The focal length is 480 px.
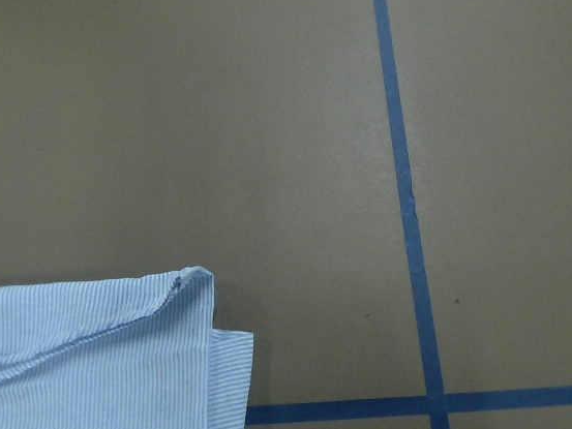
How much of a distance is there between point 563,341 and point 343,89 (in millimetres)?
218

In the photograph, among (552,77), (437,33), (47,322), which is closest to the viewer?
(47,322)

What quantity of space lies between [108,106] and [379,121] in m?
0.200

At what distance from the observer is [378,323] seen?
28.4 centimetres

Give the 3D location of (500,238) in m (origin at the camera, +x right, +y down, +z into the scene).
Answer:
(0.135, 0.015, 0.298)

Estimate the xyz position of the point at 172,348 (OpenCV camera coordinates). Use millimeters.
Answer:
(-66, 78, 278)

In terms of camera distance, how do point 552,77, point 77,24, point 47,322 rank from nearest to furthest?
point 47,322
point 552,77
point 77,24

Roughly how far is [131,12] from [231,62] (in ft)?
0.330

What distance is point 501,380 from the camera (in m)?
0.266

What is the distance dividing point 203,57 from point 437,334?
262 mm

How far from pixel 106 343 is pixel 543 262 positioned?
0.269m

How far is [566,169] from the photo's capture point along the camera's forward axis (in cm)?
31.1

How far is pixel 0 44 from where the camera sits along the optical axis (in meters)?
0.394

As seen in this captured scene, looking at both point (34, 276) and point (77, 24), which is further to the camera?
point (77, 24)

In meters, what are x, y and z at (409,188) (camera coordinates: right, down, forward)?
(0.082, -0.017, 0.316)

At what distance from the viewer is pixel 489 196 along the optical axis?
0.309m

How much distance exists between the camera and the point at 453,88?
342 mm

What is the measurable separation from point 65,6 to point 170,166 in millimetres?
186

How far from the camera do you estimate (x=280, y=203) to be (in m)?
0.319

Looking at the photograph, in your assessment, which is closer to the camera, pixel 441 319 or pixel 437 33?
pixel 441 319

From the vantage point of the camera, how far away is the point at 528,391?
0.862 feet

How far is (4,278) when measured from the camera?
317 millimetres

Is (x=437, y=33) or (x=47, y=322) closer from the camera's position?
(x=47, y=322)
